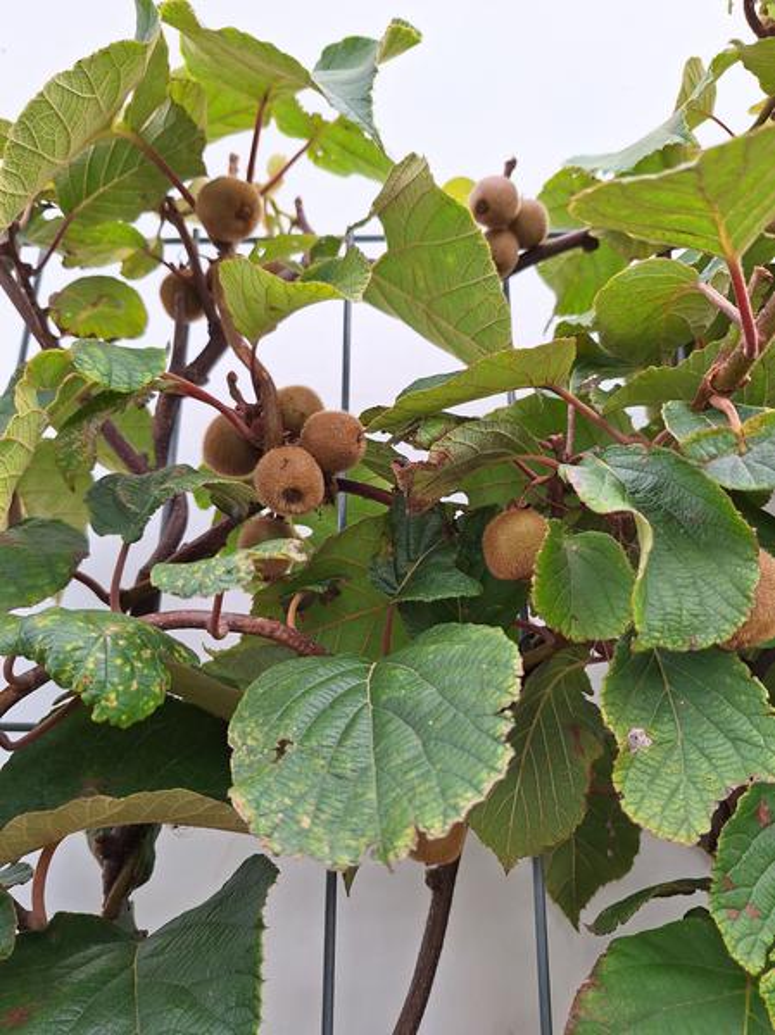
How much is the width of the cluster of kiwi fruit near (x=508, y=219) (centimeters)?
6.8 cm
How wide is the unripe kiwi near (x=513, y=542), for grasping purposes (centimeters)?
4.5 cm
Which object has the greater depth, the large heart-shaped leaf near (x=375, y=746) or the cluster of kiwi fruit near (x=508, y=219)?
The cluster of kiwi fruit
